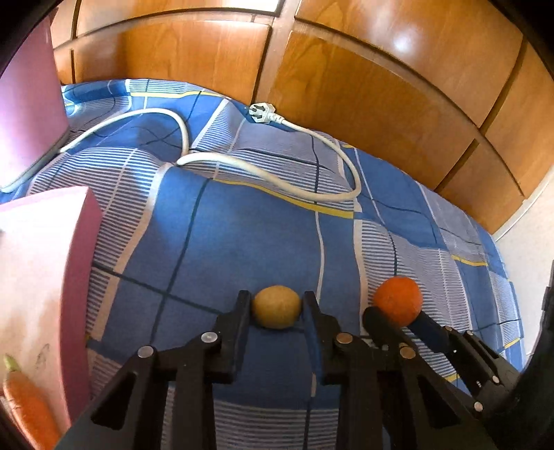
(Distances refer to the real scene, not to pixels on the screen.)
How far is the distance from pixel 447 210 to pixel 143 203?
1.422ft

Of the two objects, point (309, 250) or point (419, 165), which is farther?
point (419, 165)

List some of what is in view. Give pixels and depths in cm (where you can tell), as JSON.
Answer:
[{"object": "yellowish-brown fruit", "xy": [276, 306], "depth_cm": 10.7}, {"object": "bed", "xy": [242, 242], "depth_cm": 13.9}, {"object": "white power cord", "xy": [242, 162]}, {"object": "carrot", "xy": [29, 405]}, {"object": "wooden headboard", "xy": [346, 87], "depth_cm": 22.3}, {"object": "pink box", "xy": [45, 277]}]

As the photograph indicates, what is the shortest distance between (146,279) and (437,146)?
17.13 inches

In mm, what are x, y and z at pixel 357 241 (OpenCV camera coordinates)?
(70, 0, 172)

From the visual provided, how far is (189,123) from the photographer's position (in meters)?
0.213

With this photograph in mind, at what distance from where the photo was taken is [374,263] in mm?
165

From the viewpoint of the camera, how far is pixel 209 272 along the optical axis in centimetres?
12.5

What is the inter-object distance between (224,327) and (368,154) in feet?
0.986

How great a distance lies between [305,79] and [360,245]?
0.230m

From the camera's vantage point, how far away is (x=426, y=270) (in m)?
0.179

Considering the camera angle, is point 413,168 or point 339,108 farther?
point 413,168

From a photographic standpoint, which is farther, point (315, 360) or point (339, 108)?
point (339, 108)

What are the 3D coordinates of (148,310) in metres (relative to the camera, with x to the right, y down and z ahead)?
(-0.072, 0.040, 0.101)

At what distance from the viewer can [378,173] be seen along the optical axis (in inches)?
10.00

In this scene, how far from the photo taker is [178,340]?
3.86 inches

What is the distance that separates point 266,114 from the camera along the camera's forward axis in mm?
249

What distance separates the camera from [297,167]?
189 mm
